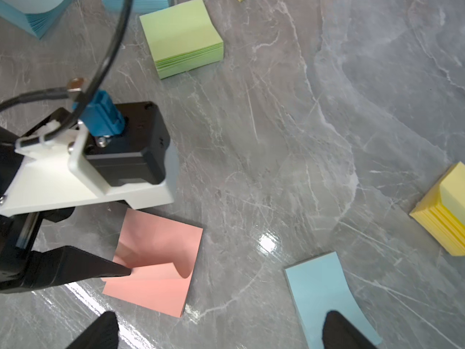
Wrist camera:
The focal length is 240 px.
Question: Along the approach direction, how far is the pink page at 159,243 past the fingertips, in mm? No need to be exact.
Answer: Approximately 125 millimetres

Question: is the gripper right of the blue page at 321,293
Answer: No

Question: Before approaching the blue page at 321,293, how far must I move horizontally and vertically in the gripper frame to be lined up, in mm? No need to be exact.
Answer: Right: 92 millimetres, then down: 97 millimetres

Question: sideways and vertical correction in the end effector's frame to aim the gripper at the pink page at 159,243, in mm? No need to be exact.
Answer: Left: 61 millimetres, then down: 65 millimetres

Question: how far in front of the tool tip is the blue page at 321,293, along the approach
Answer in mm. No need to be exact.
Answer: Approximately 98 millimetres

